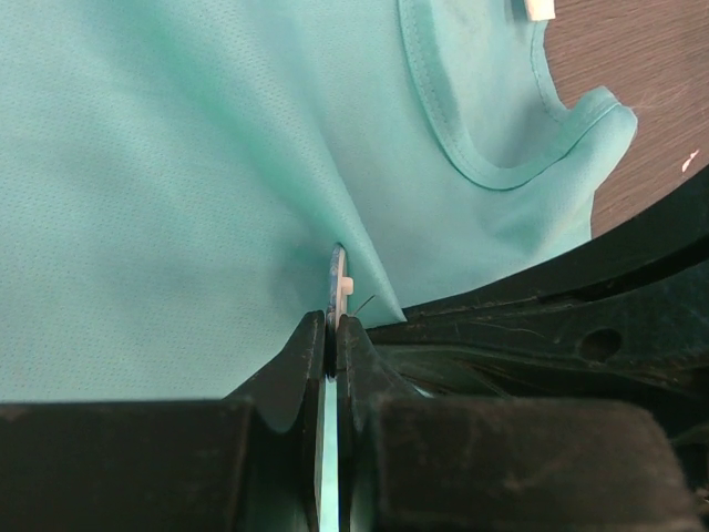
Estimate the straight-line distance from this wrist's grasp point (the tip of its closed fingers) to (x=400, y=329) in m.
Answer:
0.023

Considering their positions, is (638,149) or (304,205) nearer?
(304,205)

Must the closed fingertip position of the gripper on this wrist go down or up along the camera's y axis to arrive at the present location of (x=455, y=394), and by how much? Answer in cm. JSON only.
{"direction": "down", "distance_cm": 2.1}

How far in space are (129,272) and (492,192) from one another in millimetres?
157

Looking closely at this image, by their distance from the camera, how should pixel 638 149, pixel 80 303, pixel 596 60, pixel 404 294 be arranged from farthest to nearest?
pixel 638 149, pixel 596 60, pixel 404 294, pixel 80 303

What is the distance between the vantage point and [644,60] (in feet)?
0.981

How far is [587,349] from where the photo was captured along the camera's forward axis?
4.31 inches

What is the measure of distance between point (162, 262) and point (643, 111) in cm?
29.8

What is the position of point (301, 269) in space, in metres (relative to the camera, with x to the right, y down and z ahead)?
(-0.019, 0.001, 0.170)

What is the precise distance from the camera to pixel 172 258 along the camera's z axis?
15.3cm

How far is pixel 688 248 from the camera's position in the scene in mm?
102

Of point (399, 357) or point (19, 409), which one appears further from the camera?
point (399, 357)

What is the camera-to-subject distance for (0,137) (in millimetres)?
127

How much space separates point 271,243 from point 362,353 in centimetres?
7.0

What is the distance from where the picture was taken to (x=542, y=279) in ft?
0.430

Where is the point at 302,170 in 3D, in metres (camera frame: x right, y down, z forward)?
(-0.017, -0.031, 0.155)

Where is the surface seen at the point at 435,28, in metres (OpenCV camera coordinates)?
(0.034, -0.100, 0.203)

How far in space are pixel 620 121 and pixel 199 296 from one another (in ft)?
0.615

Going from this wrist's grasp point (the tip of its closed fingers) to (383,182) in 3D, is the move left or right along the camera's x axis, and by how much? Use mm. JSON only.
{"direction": "right", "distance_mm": 20}

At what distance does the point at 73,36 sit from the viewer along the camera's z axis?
135 mm

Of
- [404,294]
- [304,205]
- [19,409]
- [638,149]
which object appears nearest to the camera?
[19,409]

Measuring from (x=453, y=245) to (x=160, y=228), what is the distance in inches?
4.69

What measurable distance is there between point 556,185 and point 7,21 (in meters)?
0.201

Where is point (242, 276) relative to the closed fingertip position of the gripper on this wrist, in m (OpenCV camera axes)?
(-0.030, -0.015, 0.014)

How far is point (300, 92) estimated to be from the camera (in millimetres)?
173

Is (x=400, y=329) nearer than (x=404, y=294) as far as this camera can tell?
Yes

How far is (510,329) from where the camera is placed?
0.413ft
